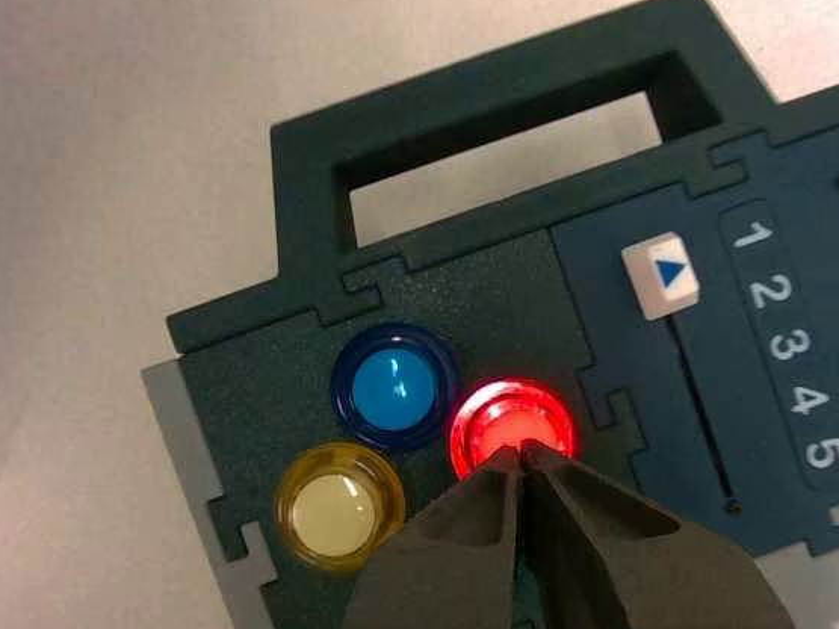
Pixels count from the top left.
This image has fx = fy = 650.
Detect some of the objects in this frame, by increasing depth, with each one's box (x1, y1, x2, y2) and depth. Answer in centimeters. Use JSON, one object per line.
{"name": "blue push button", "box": [352, 348, 435, 431], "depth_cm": 15.5}
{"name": "yellow push button", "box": [275, 442, 407, 572], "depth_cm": 15.5}
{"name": "red push button", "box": [449, 380, 576, 479], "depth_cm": 15.7}

